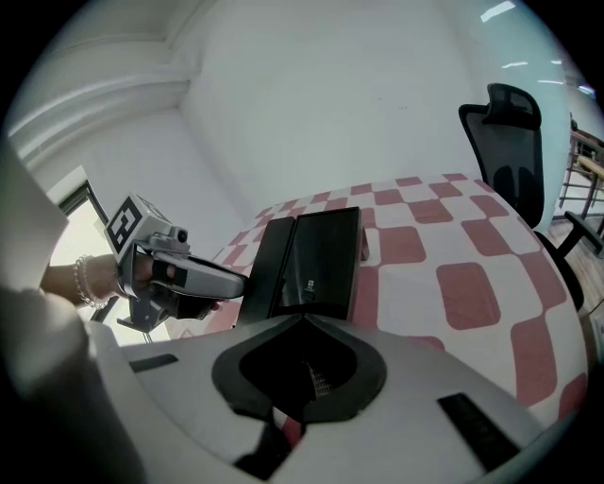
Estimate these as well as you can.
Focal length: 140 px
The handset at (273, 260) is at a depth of 149 mm.
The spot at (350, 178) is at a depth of 925 mm.
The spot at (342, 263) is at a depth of 110 mm.
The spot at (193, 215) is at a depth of 1065 mm.
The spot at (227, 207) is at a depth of 1366 mm.
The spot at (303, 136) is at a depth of 835 mm.
